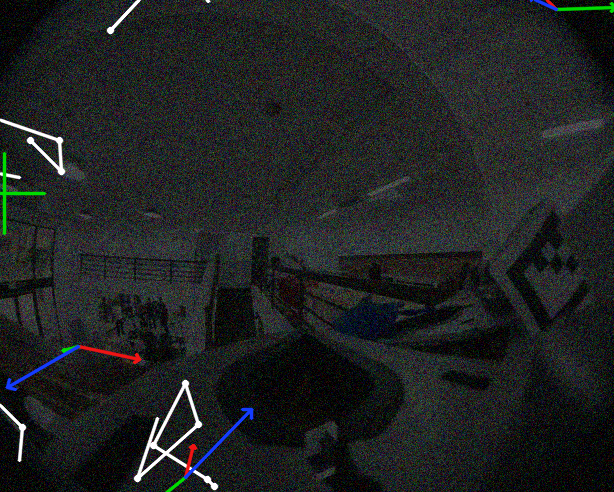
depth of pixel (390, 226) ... 4.91m
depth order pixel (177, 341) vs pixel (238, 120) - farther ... Pixel (177, 341)
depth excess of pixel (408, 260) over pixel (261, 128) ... 1.62m
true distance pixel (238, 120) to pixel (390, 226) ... 5.17m
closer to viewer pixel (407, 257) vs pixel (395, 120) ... Pixel (395, 120)
